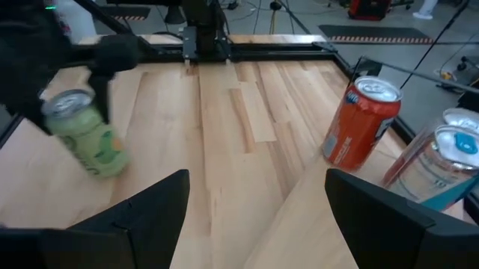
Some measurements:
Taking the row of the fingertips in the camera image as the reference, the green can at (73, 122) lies above it.
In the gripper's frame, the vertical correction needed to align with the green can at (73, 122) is 3 cm down.
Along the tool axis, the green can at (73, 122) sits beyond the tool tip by 17 cm.
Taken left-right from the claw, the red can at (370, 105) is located 14 cm right.
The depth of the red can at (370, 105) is 28 cm.
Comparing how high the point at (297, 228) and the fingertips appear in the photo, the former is lower.
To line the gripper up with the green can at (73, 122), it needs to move 20 cm left.
